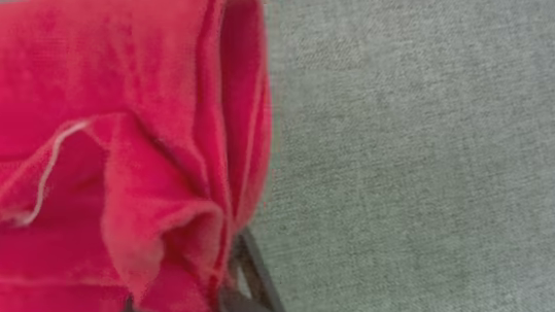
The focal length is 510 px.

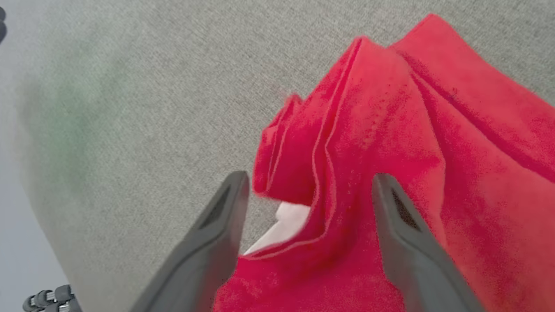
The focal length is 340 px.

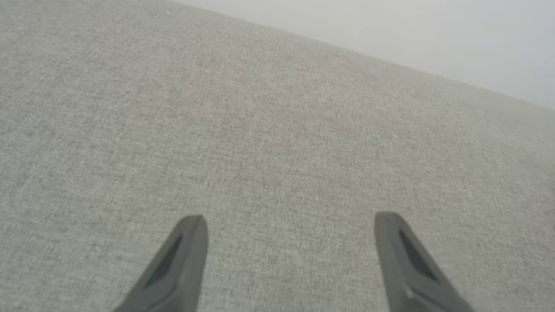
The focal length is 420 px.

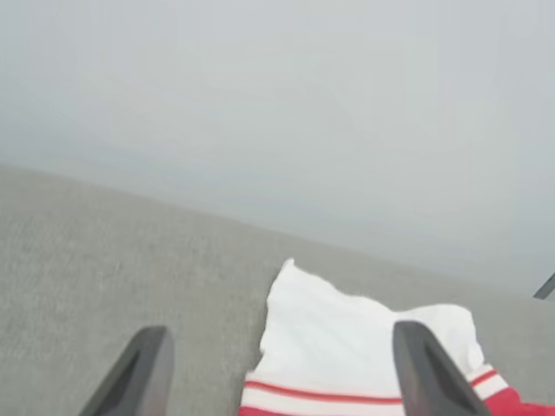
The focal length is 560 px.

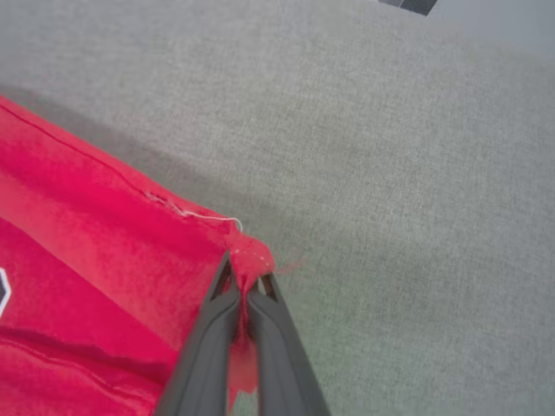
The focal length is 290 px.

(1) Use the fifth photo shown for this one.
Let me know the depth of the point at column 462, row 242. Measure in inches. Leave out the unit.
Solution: 7.6
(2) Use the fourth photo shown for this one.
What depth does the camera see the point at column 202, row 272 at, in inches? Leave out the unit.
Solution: 14.0
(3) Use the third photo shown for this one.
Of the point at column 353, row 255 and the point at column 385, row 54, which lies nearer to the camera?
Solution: point at column 353, row 255
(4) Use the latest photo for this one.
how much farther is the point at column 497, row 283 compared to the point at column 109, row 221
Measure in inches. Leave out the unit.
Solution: 1.5
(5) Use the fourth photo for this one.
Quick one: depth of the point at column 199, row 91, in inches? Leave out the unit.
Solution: 20.7
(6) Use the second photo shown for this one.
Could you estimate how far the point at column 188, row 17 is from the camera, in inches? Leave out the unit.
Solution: 8.4
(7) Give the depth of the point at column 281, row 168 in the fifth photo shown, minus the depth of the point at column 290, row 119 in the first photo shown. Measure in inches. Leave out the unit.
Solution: 1.3
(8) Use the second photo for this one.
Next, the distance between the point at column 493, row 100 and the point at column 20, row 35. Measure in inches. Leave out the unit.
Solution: 14.7
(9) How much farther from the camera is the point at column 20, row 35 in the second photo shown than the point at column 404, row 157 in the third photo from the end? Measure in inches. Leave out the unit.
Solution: 2.2
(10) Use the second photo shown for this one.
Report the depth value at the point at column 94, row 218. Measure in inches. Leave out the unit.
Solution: 9.0
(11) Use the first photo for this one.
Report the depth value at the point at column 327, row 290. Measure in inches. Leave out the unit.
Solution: 6.0
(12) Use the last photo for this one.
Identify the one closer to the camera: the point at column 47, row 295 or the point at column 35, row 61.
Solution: point at column 47, row 295
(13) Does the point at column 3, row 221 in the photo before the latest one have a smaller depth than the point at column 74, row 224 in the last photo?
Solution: No
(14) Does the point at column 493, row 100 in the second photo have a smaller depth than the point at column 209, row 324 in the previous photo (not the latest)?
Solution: Yes
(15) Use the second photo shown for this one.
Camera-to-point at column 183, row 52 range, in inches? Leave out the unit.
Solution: 8.2
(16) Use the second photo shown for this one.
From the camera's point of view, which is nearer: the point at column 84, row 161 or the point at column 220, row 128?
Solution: point at column 220, row 128
